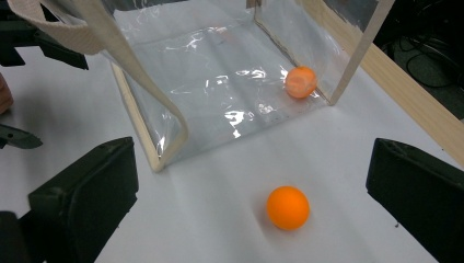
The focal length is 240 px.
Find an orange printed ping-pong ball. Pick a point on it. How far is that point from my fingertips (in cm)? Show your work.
Where the fingertips would meet: pixel (250, 145), depth ≈ 11.2 cm
Orange printed ping-pong ball: pixel (300, 79), depth ≈ 29.3 cm
Forward = object depth - fingertip depth = 29.3 - 11.2 = 18.1 cm
Right of the fingertips ≈ 7.6 cm
Down from the fingertips ≈ -7.0 cm
Distance = sqrt(forward^2 + right^2 + down^2) = sqrt(18.1^2 + 7.6^2 + (-7.0)^2) = 20.8 cm
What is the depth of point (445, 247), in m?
0.06
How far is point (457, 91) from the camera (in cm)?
125.1
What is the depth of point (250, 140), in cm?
28.1
